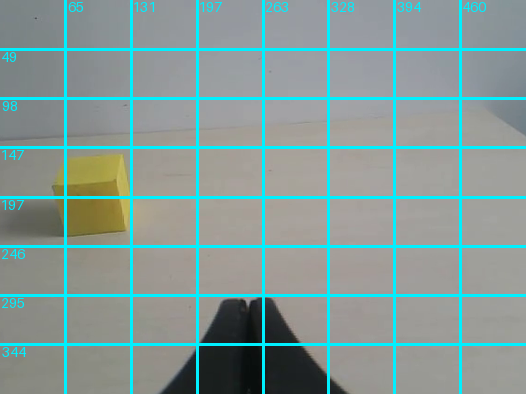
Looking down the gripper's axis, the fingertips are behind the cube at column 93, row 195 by 11.7 inches.
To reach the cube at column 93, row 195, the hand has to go left.
